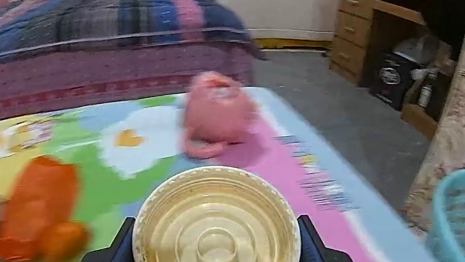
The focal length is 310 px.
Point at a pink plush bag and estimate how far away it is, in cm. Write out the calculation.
Pixel: (215, 118)
Opposite edges: (220, 73), (220, 153)
Size in pixels = 153 - 73 = 80 px
Physical size ≈ 9.3 cm
Depth = focal length · physical size / size in pixels = 310 · 9.3 / 80 = 36.0 cm
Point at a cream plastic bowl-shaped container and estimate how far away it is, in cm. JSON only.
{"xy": [215, 241], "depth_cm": 11.2}
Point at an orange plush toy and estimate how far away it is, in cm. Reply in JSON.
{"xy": [39, 213], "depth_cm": 22.4}
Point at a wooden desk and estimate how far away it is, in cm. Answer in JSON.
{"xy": [366, 27], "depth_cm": 175.1}
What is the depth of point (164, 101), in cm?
45.8
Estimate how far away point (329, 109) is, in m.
1.626
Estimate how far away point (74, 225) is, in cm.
22.4
